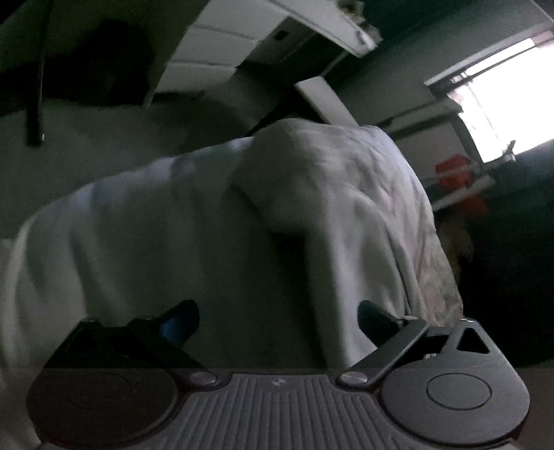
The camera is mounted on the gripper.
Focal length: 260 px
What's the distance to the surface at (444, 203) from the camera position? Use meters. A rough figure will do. 1.13 meters
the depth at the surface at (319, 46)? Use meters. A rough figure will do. 1.47 meters
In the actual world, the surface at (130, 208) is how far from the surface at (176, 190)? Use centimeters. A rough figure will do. 5 centimeters
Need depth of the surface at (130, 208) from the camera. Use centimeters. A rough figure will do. 17 centimeters
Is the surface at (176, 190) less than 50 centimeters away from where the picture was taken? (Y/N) Y
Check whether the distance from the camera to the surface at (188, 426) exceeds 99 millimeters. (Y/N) N
